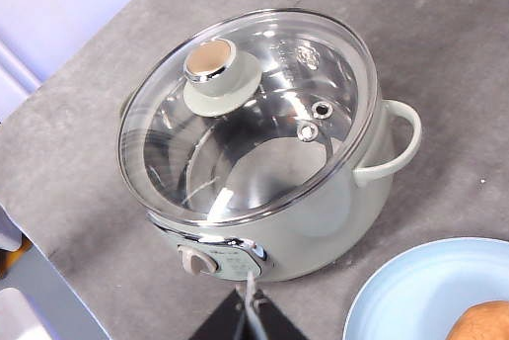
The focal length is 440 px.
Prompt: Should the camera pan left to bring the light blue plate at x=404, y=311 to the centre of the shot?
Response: No

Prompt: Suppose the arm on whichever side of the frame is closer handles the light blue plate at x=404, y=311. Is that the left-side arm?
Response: No

